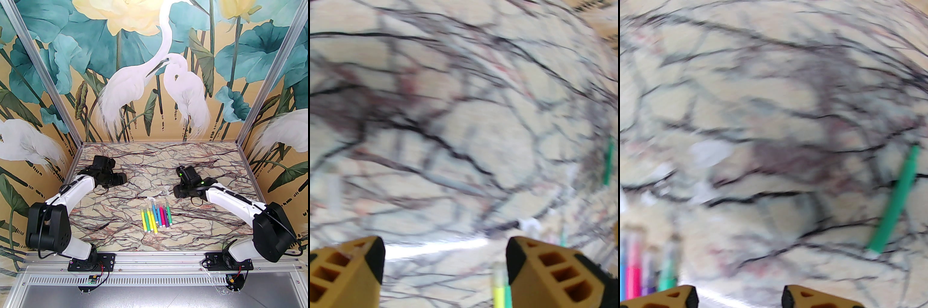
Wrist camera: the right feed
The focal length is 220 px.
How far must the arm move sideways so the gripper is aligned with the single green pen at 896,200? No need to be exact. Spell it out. five inches right
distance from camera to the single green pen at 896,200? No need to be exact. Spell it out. six inches
